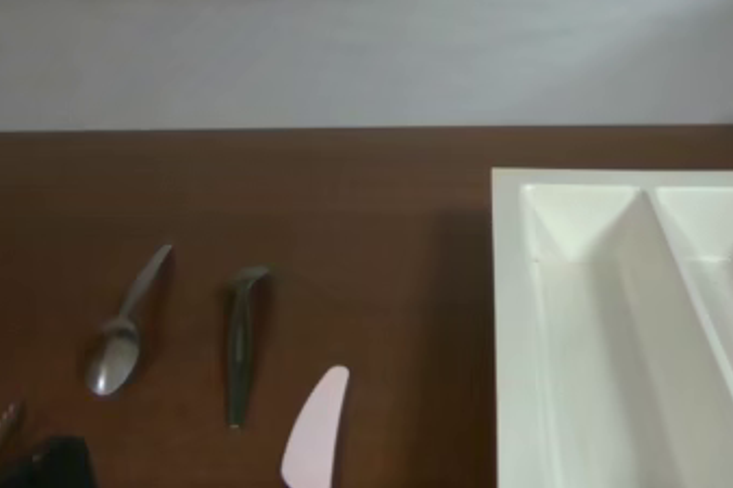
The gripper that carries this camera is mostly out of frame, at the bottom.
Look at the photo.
I need to line up with the white knife. How far sideways? Answer in inches. Round it.
Answer:
2 in left.
Tell me how far the end effector's fingertips are from the shiny metal spoon seen at (116,361). Answer in inches. Round it.
Answer:
12 in.
If we only count the gripper's forward direction, how far is the white knife from the fingertips? Answer in inches. Round it.
Answer:
6 in.
